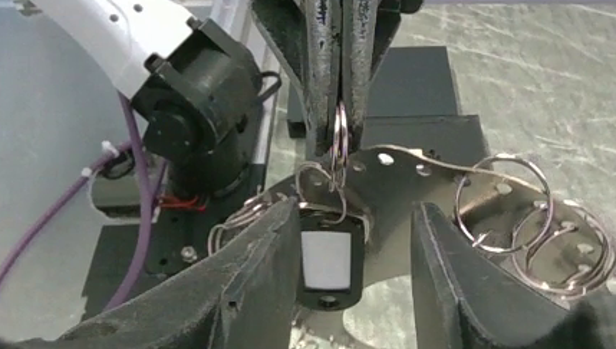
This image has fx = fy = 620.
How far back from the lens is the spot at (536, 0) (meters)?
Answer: Approximately 0.731 meters.
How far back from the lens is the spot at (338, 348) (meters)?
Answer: Approximately 0.456 meters.
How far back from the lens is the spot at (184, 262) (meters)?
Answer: Approximately 0.507 meters.
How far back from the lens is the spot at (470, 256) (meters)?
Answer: Approximately 0.102 meters.
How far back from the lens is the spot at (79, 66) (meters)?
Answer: Approximately 0.679 meters.
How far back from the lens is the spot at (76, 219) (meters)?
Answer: Approximately 0.550 meters.
